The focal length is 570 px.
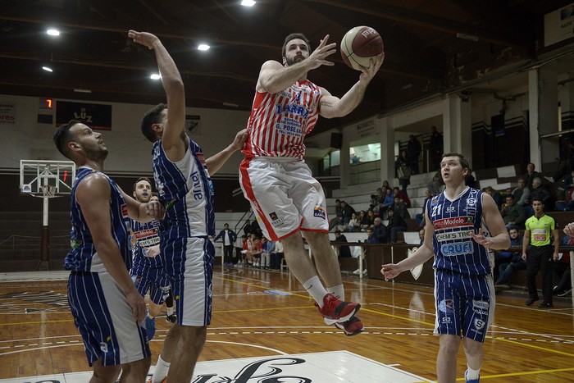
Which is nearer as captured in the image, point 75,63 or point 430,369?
point 430,369

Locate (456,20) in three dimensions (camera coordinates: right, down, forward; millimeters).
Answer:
(4914, -4949, 16469)

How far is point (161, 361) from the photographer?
4.70 m

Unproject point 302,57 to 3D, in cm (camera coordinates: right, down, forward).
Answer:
(11, -96, 407)

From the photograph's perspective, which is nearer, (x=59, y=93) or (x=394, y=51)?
(x=394, y=51)

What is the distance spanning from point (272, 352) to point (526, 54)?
1358 cm

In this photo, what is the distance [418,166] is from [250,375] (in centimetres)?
1933

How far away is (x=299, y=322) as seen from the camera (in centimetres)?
910

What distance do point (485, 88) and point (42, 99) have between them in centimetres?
1992

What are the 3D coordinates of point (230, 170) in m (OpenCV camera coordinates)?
(-3.06, -1.14, 30.44)

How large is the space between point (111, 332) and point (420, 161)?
21636 millimetres

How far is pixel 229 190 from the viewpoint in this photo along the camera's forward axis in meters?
30.2

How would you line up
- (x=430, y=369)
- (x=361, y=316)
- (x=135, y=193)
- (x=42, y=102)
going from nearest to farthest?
1. (x=430, y=369)
2. (x=135, y=193)
3. (x=361, y=316)
4. (x=42, y=102)

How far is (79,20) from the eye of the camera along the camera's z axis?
693 inches

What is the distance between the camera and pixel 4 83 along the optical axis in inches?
941

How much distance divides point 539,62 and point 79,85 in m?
18.4

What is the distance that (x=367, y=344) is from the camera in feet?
24.1

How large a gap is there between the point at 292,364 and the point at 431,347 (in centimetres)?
208

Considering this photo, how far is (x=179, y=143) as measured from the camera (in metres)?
3.70

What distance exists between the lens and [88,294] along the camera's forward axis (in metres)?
3.29

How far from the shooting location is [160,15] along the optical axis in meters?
18.3

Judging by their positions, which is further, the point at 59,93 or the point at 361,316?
the point at 59,93

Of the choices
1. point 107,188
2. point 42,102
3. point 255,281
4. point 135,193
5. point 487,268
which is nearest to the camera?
point 107,188
